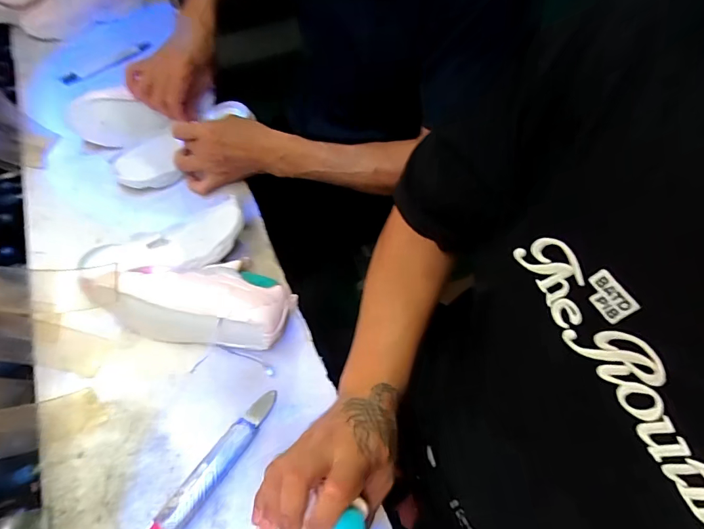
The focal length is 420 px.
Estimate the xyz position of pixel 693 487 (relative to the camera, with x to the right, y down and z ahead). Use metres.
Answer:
(0.182, 0.119, 0.220)

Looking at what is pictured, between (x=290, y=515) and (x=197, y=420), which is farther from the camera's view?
(x=197, y=420)

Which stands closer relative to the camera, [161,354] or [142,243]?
[161,354]

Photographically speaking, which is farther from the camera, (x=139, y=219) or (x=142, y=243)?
(x=139, y=219)

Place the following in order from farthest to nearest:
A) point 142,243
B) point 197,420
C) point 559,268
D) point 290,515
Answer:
point 142,243, point 197,420, point 290,515, point 559,268

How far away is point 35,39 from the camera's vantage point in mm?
766

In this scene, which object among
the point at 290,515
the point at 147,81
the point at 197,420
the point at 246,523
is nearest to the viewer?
the point at 290,515

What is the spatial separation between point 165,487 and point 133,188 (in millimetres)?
391

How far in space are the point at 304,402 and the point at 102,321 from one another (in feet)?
0.79

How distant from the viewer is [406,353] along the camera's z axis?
418 millimetres

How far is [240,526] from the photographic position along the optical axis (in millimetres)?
404

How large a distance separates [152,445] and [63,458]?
86mm

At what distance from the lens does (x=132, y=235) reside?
0.55 m

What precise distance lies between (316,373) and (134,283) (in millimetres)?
221

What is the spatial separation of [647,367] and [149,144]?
67.0cm

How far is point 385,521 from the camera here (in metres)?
0.41

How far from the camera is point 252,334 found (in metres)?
0.46

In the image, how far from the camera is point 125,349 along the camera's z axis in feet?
1.59

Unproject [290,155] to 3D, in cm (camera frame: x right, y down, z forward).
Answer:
(-8.3, -14.7, 57.3)

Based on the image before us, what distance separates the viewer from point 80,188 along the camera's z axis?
0.62 metres

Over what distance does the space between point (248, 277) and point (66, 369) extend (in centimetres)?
22.2

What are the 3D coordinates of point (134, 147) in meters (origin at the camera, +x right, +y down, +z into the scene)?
(-0.325, -0.176, 0.639)

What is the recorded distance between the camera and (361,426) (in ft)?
1.24
